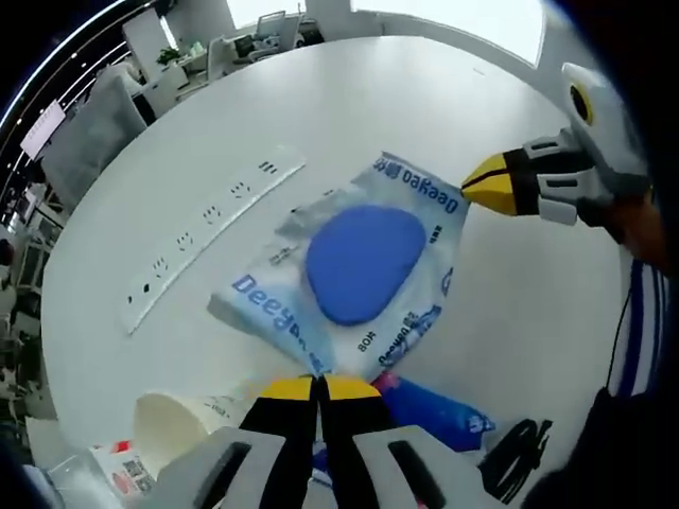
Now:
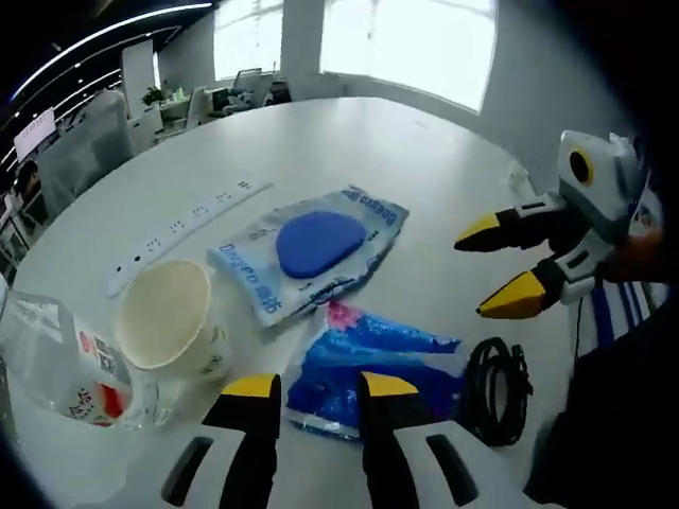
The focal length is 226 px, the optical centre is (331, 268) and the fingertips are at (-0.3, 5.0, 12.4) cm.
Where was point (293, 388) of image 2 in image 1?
[323, 456]
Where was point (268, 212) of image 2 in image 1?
[288, 217]
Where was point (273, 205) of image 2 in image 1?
[293, 204]
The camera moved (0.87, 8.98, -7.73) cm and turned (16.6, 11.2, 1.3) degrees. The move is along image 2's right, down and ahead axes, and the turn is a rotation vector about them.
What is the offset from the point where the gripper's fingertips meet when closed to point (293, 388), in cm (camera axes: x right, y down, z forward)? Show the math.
Match in image 1: (323, 456)
Lens distortion: too large to triangulate
Estimated depth ~ 15.2 cm
Right of the camera ~ -2.9 cm
Down from the camera ~ 9.1 cm
Offset = (right, down, depth) - fingertips = (-2.9, 9.1, 15.2) - (-0.3, 5.0, 12.4) = (-2.6, 4.1, 2.8) cm
Between the fingers? no
